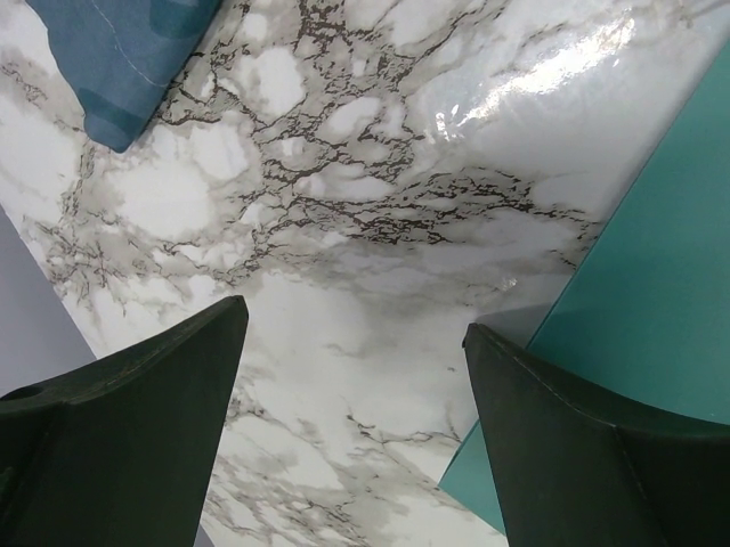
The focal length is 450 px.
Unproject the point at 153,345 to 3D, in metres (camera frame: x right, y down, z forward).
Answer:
(-0.052, 0.016, 0.108)

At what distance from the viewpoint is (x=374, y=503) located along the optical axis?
228mm

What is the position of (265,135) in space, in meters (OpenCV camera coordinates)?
(-0.038, -0.053, 0.165)

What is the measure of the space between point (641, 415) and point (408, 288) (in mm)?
93

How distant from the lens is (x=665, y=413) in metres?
0.08

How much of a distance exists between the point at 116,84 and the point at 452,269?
14.8 cm

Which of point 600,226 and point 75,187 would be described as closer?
point 600,226

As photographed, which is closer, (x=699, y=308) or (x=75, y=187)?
(x=699, y=308)

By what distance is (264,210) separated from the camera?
0.597ft

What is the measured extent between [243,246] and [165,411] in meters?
0.11

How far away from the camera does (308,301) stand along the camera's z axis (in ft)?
0.62

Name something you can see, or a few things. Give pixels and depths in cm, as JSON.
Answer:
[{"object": "folder", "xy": [663, 285], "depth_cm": 10.9}]

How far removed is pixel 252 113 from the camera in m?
0.16

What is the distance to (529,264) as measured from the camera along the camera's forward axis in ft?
0.43

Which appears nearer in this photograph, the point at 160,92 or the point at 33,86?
the point at 160,92

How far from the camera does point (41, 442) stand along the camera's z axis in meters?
0.06

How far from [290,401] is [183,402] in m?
0.13

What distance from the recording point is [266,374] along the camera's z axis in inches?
9.09
